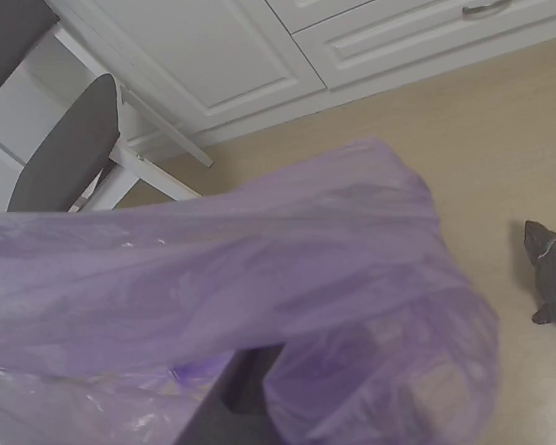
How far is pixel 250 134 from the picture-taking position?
940 millimetres

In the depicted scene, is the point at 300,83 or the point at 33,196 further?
the point at 300,83

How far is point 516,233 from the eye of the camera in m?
0.469

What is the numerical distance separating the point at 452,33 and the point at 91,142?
0.706 meters

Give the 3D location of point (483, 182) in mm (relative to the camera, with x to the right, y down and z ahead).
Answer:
(376, -55, 523)

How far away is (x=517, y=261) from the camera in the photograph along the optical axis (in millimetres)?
456

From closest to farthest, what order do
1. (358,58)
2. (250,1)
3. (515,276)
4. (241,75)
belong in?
(515,276) → (250,1) → (358,58) → (241,75)

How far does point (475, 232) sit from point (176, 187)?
52.5cm

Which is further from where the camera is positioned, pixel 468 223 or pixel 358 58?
pixel 358 58

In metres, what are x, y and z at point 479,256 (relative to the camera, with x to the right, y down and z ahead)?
(0.334, 0.073, 0.496)

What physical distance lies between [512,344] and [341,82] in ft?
2.064

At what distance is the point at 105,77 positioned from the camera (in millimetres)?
614

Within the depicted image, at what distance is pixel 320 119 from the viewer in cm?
80.7

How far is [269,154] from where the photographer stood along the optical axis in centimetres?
86.6

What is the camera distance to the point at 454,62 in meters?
0.597

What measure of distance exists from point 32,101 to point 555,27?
1.469m

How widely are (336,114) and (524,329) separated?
24.47 inches

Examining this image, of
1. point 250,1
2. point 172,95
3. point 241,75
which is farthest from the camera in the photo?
point 172,95

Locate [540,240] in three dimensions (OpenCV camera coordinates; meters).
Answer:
(0.357, 0.047, 0.372)

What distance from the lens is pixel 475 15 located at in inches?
18.42

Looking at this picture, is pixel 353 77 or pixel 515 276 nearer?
pixel 515 276

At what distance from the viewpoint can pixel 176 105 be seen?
83.7 cm

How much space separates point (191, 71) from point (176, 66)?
39mm
